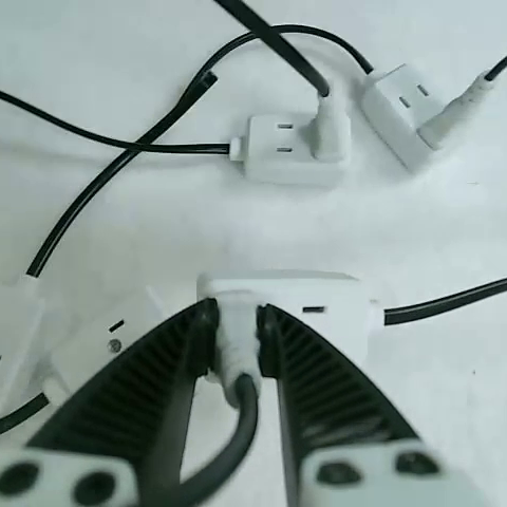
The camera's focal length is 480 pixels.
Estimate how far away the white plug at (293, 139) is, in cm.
22.8
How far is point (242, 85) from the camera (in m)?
0.254
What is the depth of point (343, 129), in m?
0.212
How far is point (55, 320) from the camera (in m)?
0.215
